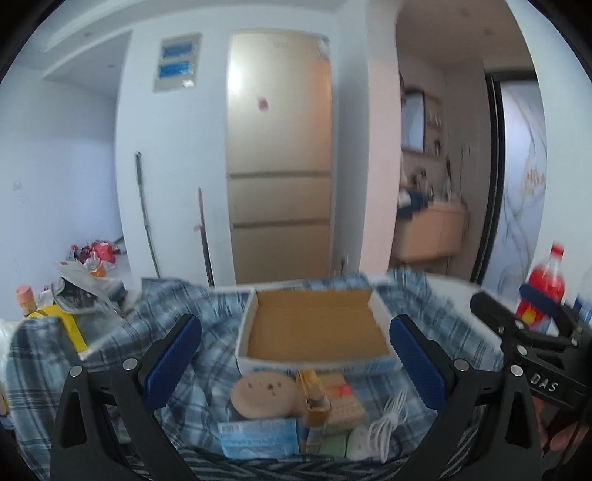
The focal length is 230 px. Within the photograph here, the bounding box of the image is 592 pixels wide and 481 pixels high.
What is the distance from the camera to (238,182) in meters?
1.014

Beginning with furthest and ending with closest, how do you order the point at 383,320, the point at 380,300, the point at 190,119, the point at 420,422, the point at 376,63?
the point at 190,119 > the point at 376,63 > the point at 380,300 > the point at 383,320 > the point at 420,422

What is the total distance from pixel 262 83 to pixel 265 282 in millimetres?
1034

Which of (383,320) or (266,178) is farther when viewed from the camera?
(266,178)

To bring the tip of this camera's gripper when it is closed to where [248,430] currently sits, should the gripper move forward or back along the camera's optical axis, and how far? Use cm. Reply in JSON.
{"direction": "forward", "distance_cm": 3.2}

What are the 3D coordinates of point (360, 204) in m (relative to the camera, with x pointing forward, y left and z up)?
(1.330, -0.397, 0.273)

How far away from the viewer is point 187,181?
1.393 m

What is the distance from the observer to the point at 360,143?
123.9 centimetres

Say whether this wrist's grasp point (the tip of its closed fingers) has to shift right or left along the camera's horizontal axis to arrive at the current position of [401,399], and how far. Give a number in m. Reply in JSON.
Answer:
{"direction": "right", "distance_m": 0.139}

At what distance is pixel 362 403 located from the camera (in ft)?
0.768

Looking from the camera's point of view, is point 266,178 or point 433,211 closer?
point 266,178

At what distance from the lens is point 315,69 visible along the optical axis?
87.4 centimetres

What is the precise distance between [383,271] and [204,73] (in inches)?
74.21

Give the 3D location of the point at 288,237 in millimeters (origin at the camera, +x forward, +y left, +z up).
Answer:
(1161, 36, 63)

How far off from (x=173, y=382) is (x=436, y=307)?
1.398ft

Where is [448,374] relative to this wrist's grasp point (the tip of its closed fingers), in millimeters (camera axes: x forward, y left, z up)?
(-73, -54, -9)

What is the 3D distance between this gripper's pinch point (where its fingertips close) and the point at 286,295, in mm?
303

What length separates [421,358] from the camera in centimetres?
7.3

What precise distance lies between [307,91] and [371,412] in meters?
1.200

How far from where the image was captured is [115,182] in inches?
100.03

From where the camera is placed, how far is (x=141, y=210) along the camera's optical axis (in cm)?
136.9

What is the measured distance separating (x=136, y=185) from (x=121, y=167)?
0.663ft

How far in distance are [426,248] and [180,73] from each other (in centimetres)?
220.9

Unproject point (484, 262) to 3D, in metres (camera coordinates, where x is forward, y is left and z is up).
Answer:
(1.505, -1.679, -0.115)

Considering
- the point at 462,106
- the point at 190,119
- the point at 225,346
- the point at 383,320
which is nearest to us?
the point at 225,346

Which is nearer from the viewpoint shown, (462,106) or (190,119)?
(190,119)

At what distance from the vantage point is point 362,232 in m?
1.354
